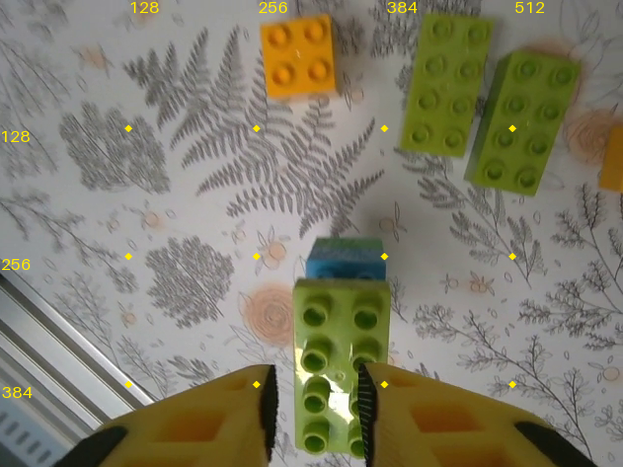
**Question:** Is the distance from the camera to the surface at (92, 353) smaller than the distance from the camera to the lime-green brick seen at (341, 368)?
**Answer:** No

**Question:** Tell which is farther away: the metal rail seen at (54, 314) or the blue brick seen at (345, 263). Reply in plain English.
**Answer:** The metal rail is further away.

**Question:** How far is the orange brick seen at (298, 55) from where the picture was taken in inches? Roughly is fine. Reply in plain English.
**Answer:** Roughly 7in from the viewpoint.

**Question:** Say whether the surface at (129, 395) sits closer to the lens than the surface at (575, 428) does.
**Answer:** No

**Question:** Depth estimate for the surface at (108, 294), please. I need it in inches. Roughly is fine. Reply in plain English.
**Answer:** Approximately 10in.

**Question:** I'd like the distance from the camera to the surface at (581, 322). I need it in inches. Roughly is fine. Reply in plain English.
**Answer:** Close to 9in.

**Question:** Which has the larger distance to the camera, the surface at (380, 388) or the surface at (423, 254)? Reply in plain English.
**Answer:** Looks like the surface at (423, 254).

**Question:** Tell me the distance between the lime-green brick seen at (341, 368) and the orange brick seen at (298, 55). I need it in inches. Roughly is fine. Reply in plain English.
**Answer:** ~5in

